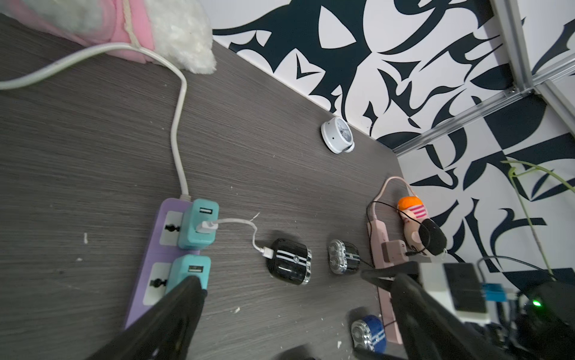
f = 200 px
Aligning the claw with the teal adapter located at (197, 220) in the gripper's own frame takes 0.092 m to the left and 0.037 m down.
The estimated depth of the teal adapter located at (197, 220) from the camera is 0.193 m.
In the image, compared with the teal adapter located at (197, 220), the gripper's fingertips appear lower.
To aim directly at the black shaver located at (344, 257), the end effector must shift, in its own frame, down.
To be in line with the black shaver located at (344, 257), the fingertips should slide 0.095 m to the right.
